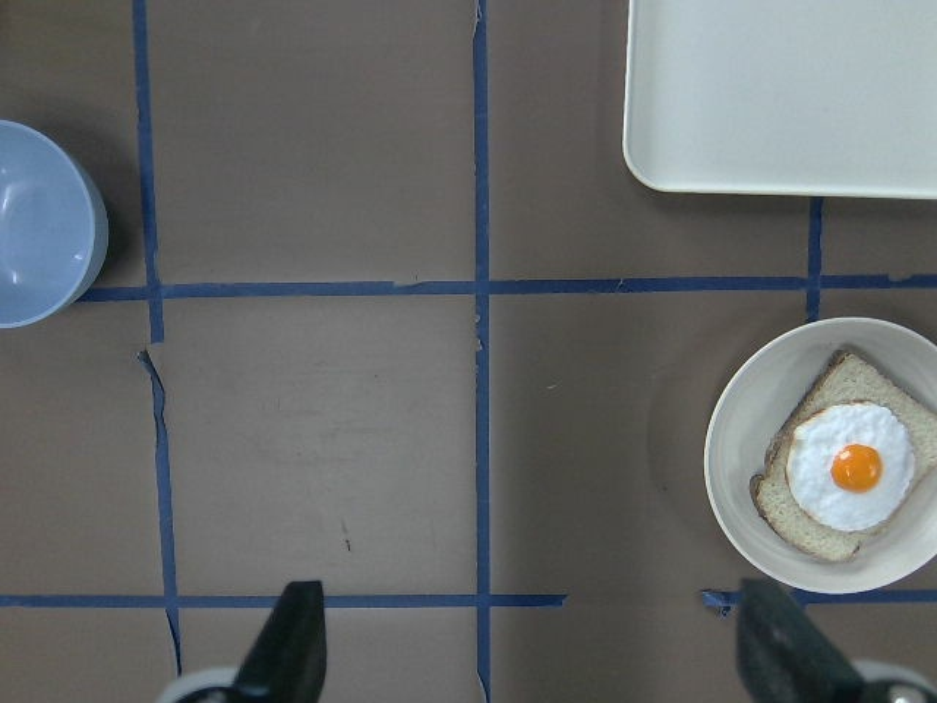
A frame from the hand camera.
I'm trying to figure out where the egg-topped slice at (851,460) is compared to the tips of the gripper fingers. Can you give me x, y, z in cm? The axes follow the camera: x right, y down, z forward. (25.0, 1.6, 30.9)
